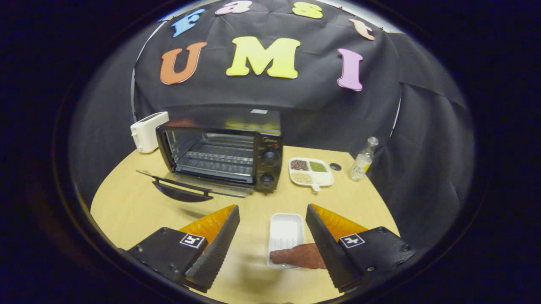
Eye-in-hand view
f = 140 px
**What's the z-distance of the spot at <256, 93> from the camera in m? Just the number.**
0.521

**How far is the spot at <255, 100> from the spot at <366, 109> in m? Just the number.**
0.531

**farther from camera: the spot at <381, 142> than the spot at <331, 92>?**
yes

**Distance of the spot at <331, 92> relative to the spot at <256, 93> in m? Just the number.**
0.332

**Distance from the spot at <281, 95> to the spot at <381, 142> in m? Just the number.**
0.618

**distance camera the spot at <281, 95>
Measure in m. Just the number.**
0.524

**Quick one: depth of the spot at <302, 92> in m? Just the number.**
0.516

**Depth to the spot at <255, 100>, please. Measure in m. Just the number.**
0.533

